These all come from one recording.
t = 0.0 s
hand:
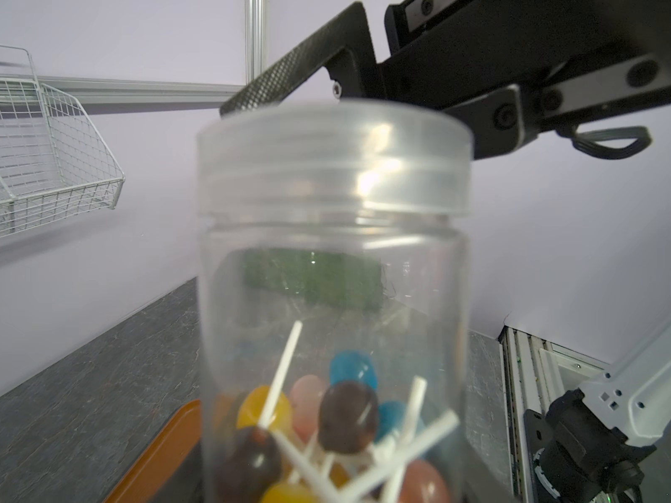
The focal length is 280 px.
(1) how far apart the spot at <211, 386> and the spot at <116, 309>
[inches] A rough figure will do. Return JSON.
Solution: {"result_in": 25}
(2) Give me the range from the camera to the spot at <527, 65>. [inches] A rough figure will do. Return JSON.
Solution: {"result_in": 3}
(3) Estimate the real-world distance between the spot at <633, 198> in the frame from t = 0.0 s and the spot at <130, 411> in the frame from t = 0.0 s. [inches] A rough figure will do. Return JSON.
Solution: {"result_in": 35}
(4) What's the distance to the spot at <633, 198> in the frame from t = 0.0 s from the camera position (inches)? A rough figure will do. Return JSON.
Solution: {"result_in": 21}
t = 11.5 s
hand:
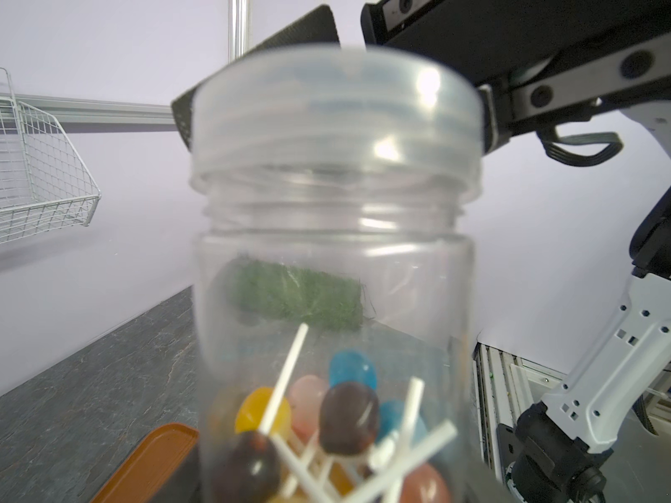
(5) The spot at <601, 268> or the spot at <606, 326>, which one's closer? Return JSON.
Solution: {"result": "spot at <606, 326>"}
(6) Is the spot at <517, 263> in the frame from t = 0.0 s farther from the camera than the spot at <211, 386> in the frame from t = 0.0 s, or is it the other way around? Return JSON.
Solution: {"result": "spot at <517, 263> in the frame from t = 0.0 s"}
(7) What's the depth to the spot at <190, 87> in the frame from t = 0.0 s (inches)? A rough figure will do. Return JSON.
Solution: {"result_in": 21}
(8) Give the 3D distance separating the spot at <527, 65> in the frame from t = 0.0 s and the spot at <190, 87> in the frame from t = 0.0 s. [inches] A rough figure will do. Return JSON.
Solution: {"result_in": 25}
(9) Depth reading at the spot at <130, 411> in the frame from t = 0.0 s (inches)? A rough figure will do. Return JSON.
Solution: {"result_in": 16}
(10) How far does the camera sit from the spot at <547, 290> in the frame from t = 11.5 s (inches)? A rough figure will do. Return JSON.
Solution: {"result_in": 25}
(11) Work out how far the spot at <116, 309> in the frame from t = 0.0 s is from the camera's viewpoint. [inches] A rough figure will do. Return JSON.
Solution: {"result_in": 22}
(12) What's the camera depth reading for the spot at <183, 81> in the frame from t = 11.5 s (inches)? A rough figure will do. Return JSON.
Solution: {"result_in": 23}
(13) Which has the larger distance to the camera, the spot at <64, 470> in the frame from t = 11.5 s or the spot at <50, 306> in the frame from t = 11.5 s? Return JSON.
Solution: {"result": "spot at <50, 306> in the frame from t = 11.5 s"}
